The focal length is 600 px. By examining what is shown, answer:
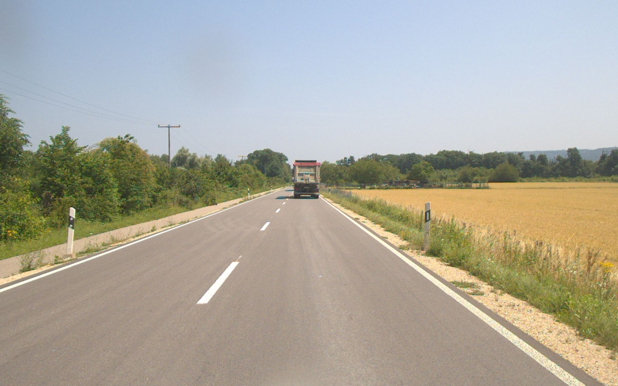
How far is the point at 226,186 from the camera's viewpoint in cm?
7752

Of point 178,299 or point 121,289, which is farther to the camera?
point 121,289

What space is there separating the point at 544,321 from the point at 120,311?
512 cm

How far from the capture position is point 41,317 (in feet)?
23.7

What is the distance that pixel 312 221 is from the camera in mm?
24136

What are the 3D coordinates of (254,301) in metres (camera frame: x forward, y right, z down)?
(7.84, -0.71, 1.34)

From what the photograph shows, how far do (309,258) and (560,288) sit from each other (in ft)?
16.0

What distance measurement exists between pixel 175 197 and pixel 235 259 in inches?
1286

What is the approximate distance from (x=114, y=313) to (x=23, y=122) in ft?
75.3

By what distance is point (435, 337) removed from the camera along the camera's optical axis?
6.18 metres

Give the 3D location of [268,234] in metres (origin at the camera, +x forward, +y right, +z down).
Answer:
(17.94, -1.22, 1.18)

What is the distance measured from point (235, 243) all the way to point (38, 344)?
949 cm

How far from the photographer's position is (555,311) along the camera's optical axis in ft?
25.5

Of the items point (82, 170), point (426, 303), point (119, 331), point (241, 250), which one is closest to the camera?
point (119, 331)

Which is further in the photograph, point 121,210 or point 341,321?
point 121,210

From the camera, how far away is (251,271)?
1061 cm

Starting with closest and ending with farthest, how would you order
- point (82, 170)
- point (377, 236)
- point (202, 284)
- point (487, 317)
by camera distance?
point (487, 317) < point (202, 284) < point (377, 236) < point (82, 170)

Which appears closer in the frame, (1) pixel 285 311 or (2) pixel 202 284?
(1) pixel 285 311

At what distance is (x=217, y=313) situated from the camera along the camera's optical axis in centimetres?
714

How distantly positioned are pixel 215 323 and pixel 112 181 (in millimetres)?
24062

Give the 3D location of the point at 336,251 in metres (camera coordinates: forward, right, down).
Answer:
(13.66, 0.63, 1.27)

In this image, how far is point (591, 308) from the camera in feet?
24.8

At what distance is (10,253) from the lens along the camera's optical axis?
1724 cm
